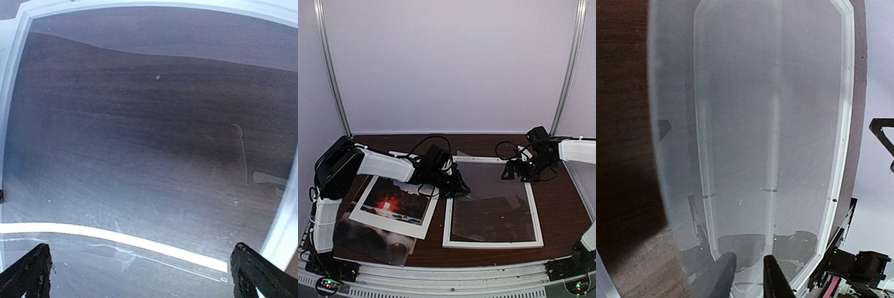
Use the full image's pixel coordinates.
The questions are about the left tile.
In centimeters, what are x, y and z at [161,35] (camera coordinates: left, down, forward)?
(-1.1, -9.1, 15.3)

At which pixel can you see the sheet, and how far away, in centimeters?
[154, 125], 15.8 centimeters

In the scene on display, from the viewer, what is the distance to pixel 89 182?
18.0cm

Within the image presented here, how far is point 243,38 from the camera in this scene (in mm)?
132

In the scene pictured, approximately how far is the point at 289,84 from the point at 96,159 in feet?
0.542

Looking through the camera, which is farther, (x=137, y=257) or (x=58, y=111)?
(x=58, y=111)

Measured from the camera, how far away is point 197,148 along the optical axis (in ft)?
0.488

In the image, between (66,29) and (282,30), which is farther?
(66,29)

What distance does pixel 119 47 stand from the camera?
0.540 feet

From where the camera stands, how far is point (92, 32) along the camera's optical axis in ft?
0.567

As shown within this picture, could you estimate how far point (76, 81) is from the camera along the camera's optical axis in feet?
0.592

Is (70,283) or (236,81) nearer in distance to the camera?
(236,81)

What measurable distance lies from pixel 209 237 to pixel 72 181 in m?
0.129

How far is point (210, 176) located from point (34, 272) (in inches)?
4.91

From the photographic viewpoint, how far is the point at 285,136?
127mm

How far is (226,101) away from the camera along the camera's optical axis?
0.140 metres

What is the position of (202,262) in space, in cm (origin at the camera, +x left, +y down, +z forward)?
(-4.4, 9.2, 15.0)

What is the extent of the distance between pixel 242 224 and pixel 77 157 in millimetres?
149
